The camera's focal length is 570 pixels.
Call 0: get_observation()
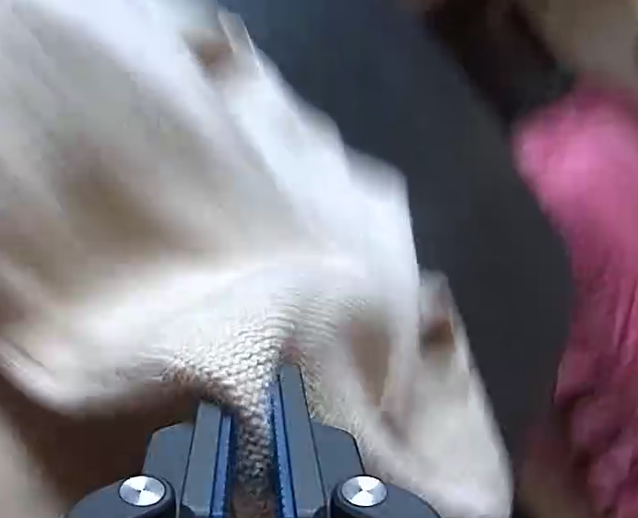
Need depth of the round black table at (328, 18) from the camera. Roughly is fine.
Roughly 46 cm from the viewpoint.
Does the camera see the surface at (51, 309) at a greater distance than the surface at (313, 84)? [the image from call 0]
No
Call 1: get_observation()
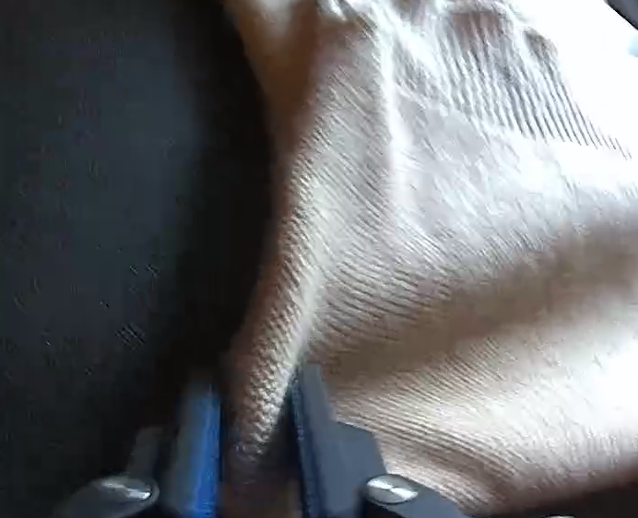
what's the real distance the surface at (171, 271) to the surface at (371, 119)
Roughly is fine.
roughly 7 cm
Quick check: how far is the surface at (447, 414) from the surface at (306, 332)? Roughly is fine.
I get 5 cm.
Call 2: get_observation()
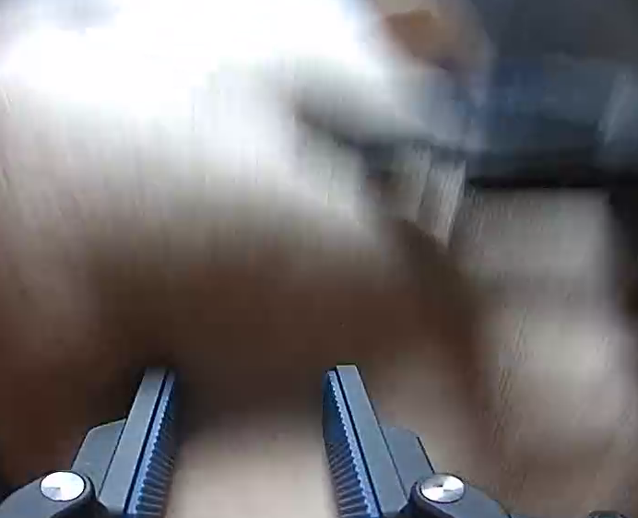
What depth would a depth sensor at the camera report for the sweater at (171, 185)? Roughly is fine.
I'd say 12 cm.
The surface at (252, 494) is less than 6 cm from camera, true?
No
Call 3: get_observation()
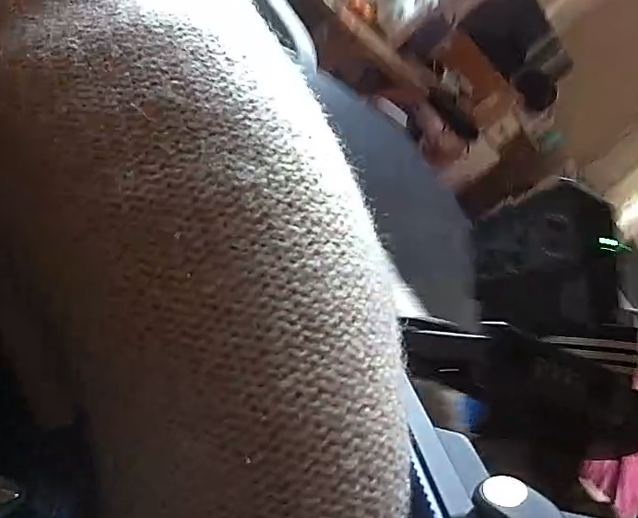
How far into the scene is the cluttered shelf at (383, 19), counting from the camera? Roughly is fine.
About 153 cm.
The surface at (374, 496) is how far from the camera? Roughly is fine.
About 8 cm from the camera.
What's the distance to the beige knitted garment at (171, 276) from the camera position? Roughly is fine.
7 cm.
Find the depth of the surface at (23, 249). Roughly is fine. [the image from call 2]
Around 11 cm.
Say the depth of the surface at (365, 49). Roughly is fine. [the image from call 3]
The surface at (365, 49) sits about 131 cm away.
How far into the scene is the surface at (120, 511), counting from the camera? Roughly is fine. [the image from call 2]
Estimated at 7 cm.
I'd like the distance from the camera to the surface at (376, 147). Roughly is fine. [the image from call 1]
The depth is 16 cm.
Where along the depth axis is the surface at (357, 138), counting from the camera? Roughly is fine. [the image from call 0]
39 cm or so.
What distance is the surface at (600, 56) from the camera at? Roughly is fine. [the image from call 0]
Maybe 240 cm.
